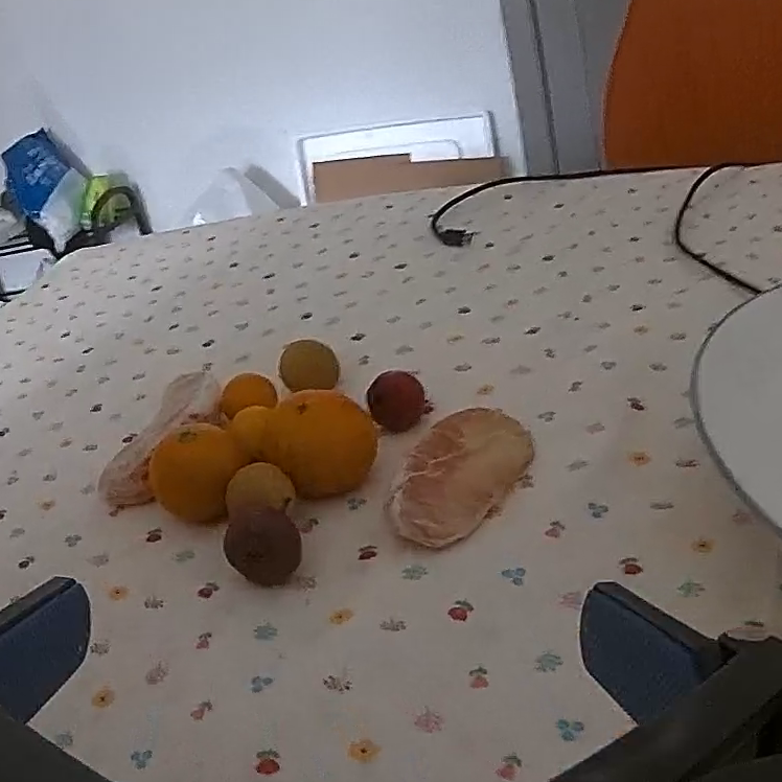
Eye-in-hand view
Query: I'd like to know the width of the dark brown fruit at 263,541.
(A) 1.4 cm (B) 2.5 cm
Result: B
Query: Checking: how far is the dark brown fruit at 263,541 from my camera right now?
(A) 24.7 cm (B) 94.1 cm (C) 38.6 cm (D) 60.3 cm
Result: A
